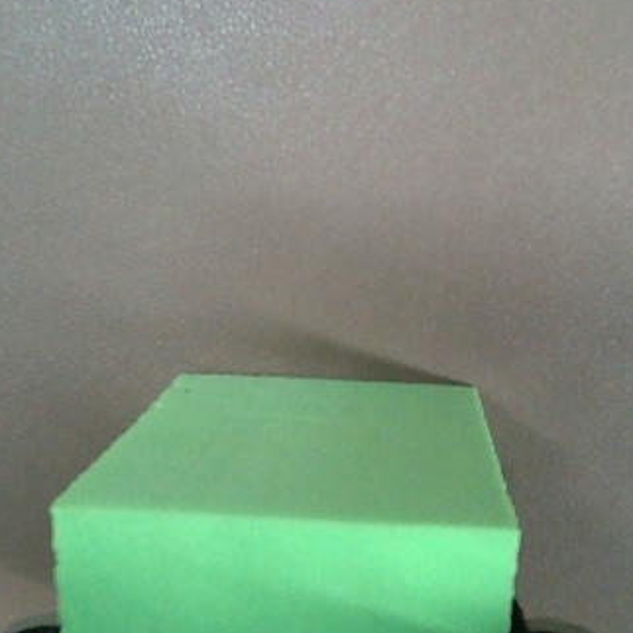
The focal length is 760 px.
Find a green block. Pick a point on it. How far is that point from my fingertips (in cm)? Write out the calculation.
Where the fingertips would meet: at (316, 597), depth ≈ 16.4 cm
Green block: at (286, 555), depth ≈ 9.8 cm
Ahead = object depth - fingertip depth = 9.8 - 16.4 = -6.6 cm
Right of the fingertips ≈ 0.0 cm
Down from the fingertips ≈ -3.1 cm
Straight-line distance = sqrt(ahead^2 + right^2 + down^2) = sqrt((-6.6)^2 + 0.0^2 + (-3.1)^2) = 7.3 cm
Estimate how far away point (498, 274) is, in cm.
15.0
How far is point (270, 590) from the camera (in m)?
0.099
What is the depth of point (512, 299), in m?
0.151
